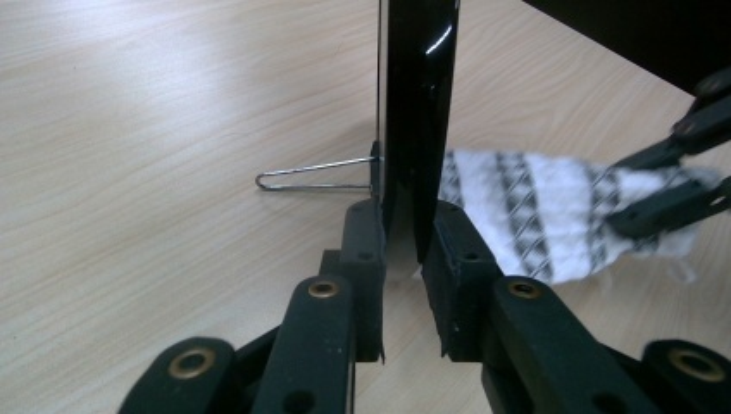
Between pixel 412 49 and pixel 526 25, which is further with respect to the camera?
pixel 526 25

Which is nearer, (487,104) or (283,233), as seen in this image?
(283,233)

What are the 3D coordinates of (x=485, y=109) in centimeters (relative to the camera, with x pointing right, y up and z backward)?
(10.4, 8.5, -32.5)

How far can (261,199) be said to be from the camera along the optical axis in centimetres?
22.6

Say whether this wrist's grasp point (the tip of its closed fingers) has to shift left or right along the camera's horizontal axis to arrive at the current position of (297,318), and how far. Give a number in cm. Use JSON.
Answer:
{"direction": "left", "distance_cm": 2.1}

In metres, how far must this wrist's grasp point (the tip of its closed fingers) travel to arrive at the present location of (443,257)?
0.033

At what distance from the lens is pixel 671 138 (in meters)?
0.175

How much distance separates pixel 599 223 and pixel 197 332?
0.643ft

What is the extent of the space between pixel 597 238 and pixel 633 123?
0.831ft

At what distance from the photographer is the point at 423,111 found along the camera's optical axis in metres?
0.074

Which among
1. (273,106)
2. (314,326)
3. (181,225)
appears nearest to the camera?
(314,326)

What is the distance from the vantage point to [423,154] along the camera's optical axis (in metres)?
0.078

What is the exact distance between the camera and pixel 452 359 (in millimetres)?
81

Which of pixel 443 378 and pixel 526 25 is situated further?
pixel 526 25

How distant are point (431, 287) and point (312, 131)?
0.656 feet

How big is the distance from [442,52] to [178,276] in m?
0.174

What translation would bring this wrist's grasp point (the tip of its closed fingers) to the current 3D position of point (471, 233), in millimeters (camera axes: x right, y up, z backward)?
(15, 1, 26)

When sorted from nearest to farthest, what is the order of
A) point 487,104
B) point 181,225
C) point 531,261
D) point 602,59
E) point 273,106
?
point 531,261 → point 181,225 → point 273,106 → point 487,104 → point 602,59

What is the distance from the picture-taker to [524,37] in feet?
1.403

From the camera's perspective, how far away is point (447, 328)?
0.080 m

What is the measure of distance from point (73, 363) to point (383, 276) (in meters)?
0.160

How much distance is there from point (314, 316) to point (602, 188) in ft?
0.528

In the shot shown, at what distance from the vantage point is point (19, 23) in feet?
0.914

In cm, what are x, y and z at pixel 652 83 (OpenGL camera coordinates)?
(32.4, 14.0, -41.9)

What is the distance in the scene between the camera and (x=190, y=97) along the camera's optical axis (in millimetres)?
267

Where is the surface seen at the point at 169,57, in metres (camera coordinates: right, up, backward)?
(-0.152, 0.116, -0.288)

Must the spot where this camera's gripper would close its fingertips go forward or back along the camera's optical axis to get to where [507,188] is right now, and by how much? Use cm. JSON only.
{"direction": "forward", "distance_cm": 6.6}
